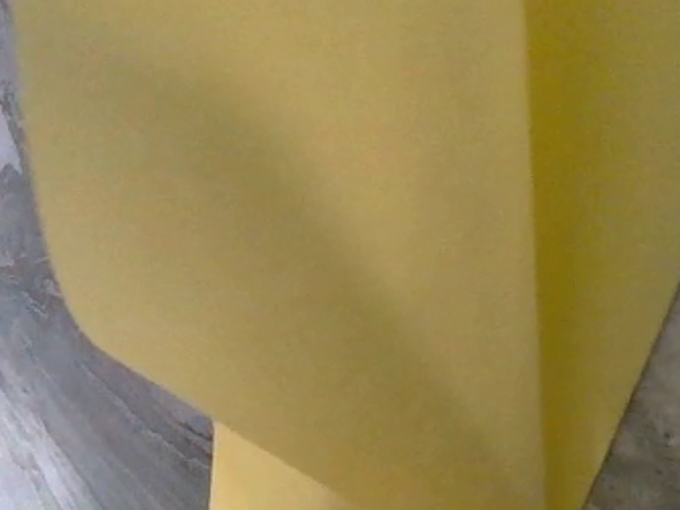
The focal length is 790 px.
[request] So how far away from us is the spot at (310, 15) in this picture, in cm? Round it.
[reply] Somewhere near 8 centimetres.
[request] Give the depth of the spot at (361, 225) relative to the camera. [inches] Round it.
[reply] Approximately 3 inches.
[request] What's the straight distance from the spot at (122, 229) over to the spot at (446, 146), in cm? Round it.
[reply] 6 centimetres
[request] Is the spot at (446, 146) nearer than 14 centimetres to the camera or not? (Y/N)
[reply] Y.
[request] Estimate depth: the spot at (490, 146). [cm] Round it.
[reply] Close to 6 centimetres.
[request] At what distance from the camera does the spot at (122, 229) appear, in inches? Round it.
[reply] Roughly 4 inches.
